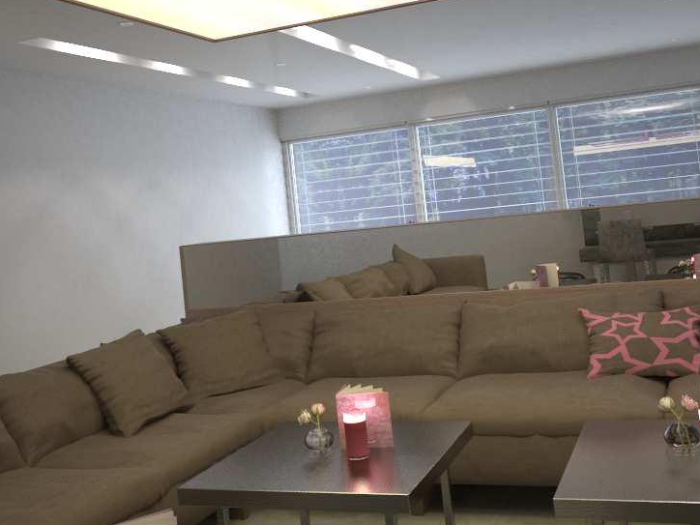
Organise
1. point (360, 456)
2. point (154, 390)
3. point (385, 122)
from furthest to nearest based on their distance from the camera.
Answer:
1. point (385, 122)
2. point (154, 390)
3. point (360, 456)

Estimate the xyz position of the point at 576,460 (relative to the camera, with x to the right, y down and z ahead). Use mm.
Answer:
(580, 501, 2256)

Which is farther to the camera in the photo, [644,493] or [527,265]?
[527,265]

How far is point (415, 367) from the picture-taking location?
11.7 ft

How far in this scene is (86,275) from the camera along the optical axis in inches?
298

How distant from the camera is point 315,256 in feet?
13.4

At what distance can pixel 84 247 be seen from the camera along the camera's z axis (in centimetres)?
756

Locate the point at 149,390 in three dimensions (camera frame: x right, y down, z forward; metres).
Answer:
(-0.74, 0.47, 3.25)

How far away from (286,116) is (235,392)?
792 cm

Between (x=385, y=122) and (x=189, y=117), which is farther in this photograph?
(x=385, y=122)

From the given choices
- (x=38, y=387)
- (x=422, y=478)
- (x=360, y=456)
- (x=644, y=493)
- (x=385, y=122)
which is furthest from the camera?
(x=385, y=122)

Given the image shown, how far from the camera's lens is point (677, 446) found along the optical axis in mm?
2252

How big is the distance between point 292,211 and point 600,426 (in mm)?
9017

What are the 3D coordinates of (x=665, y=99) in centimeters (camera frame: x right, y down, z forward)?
(360, -186, 957)

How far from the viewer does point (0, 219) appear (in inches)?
262

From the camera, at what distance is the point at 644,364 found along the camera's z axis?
3.15 metres

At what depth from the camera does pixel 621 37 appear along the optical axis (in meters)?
8.17

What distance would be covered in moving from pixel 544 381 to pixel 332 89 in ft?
23.1

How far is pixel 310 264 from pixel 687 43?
22.0 feet

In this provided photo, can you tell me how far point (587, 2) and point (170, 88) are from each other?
167 inches

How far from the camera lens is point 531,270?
3.72 m

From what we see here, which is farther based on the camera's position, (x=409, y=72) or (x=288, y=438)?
(x=409, y=72)

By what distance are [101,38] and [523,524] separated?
179 inches
